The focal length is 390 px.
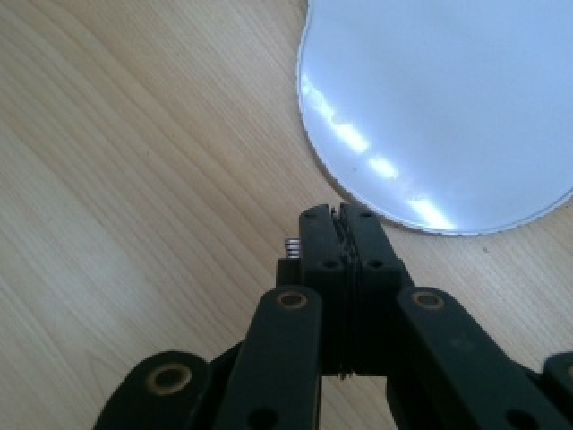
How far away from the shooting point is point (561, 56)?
196 millimetres

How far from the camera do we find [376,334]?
0.081 meters

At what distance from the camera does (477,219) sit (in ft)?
0.634

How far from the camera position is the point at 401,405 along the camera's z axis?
7.0 cm

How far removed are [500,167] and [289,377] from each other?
18.5 cm

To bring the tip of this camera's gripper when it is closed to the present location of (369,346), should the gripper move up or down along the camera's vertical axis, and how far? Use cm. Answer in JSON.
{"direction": "down", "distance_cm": 2.1}

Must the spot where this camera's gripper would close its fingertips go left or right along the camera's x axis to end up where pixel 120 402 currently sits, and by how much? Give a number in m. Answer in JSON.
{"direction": "left", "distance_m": 0.035}

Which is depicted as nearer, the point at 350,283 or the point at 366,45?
the point at 350,283

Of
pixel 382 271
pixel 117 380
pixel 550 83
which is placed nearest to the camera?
pixel 382 271

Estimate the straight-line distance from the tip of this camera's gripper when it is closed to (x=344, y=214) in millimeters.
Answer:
13

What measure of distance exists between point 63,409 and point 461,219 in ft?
0.811

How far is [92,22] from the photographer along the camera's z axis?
238 mm

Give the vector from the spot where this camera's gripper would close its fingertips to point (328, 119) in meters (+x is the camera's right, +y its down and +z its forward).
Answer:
(0.009, -0.057, 0.094)

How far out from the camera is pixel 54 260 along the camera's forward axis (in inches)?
9.24

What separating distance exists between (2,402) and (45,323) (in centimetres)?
5.3

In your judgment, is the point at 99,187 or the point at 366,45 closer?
the point at 366,45

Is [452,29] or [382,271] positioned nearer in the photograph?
[382,271]

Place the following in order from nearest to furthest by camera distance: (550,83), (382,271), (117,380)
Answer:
(382,271) → (550,83) → (117,380)

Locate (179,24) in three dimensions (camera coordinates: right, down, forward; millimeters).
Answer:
(-63, -113, 231)

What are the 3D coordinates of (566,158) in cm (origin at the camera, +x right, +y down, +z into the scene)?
(14.3, -2.9, 19.2)

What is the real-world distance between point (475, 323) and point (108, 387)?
0.744 ft

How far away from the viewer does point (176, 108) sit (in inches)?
9.03

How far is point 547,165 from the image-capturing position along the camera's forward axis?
0.193 m

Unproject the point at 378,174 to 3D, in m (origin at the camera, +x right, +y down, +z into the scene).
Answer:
(0.048, -0.021, 0.201)

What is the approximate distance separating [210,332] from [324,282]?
0.157 meters

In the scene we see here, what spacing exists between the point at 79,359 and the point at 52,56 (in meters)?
0.182

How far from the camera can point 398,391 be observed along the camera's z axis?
7.2 cm
